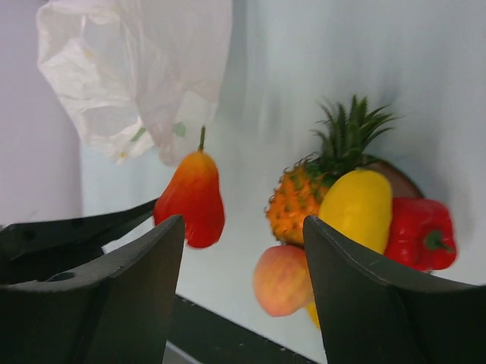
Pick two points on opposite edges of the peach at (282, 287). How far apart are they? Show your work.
Physical size ~ 7.0 cm
Edges: (274, 246), (288, 314)
Apparent size = sqrt((288 - 274)**2 + (314 - 246)**2) = 69 px
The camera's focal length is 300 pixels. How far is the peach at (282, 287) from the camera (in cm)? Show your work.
Depth = focal length * physical size / apparent size = 300 * 7.0 / 69 = 30.4 cm
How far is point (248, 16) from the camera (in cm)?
46.1
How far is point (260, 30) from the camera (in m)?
0.451
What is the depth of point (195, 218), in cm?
22.7
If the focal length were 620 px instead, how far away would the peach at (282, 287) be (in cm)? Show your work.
Depth = focal length * physical size / apparent size = 620 * 7.0 / 69 = 62.9 cm
